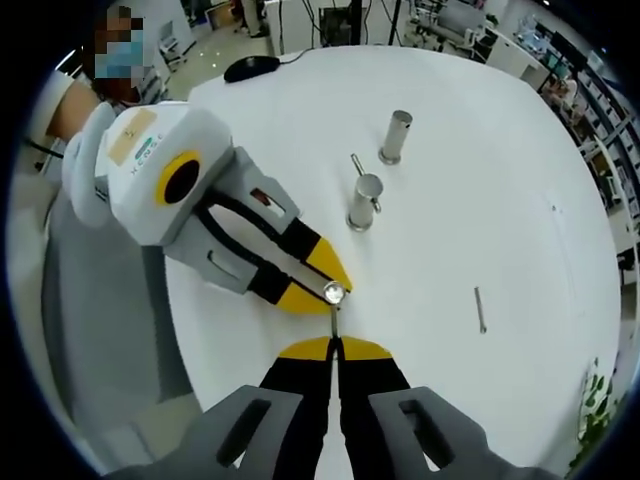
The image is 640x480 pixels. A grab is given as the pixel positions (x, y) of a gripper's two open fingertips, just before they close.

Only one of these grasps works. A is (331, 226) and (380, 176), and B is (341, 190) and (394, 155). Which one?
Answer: A

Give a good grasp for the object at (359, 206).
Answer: [[333, 230], [394, 187]]

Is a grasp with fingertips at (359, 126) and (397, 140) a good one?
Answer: No

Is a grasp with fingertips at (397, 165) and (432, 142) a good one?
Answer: No

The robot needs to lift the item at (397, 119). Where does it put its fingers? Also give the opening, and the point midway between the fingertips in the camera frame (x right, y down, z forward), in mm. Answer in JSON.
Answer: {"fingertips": [[376, 129], [414, 144]], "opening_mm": 42, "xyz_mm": [67, -111, 190]}

